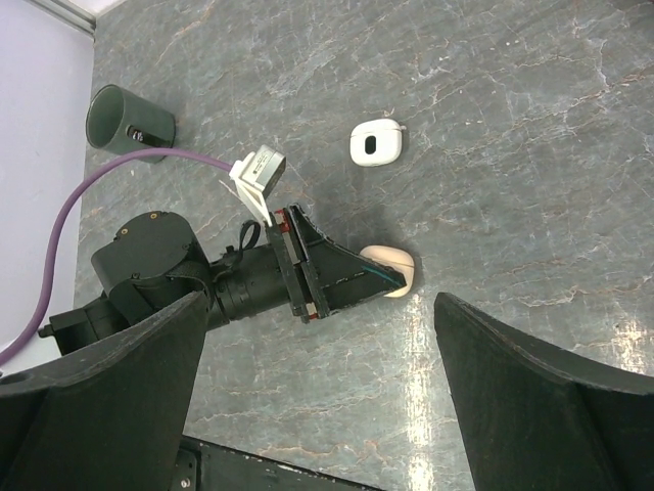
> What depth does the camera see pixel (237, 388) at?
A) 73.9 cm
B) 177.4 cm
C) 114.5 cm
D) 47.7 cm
D
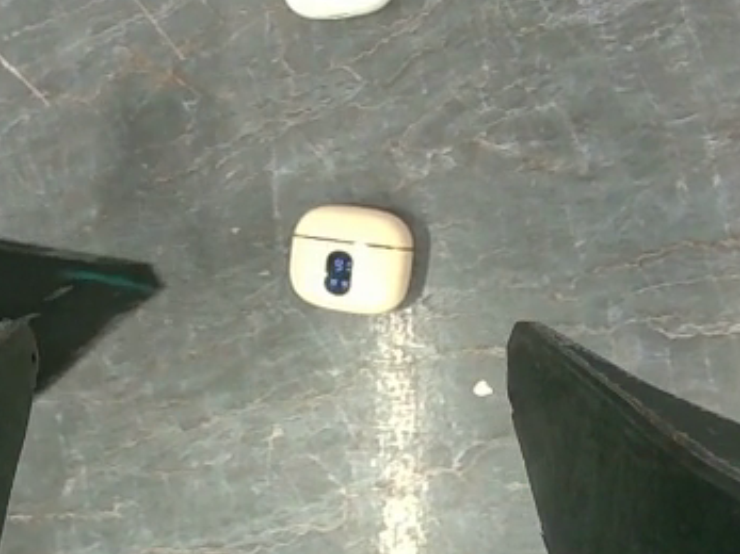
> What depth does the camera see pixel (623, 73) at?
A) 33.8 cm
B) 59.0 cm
A
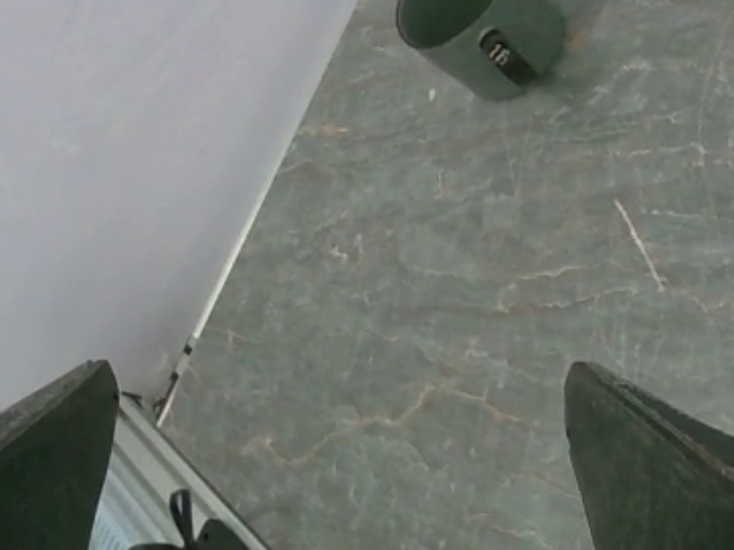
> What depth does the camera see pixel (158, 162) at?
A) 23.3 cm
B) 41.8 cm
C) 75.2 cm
C
